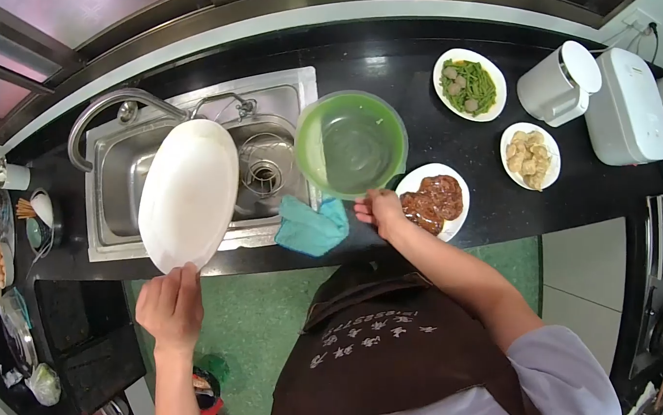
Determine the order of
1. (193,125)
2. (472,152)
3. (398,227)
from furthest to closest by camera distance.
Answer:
(472,152)
(398,227)
(193,125)

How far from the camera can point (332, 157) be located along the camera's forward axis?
705 mm

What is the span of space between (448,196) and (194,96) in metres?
0.705

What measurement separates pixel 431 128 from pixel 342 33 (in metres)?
0.335

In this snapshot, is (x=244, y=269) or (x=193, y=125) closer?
(x=193, y=125)

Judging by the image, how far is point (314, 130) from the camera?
27.22 inches

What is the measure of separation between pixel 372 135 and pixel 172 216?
496mm

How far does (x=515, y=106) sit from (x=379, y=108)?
1.324 feet

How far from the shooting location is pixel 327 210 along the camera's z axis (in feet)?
2.301

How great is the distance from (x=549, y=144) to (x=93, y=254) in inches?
55.55

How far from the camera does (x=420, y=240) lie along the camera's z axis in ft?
1.560

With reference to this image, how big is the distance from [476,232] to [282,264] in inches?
19.52

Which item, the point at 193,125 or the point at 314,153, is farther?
the point at 314,153

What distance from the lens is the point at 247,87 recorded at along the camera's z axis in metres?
0.733

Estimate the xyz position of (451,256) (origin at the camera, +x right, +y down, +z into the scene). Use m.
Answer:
(0.185, 0.074, 0.430)

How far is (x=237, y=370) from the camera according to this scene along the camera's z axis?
141.0cm

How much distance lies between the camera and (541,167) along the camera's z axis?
0.605 meters

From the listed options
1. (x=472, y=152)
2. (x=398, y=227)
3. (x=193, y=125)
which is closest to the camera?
(x=193, y=125)

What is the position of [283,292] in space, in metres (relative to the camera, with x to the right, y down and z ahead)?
(-0.245, 0.431, 1.469)

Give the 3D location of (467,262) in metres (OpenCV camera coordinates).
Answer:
(0.206, 0.082, 0.415)

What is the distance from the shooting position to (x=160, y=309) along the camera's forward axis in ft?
0.892

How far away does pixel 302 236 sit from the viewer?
676mm
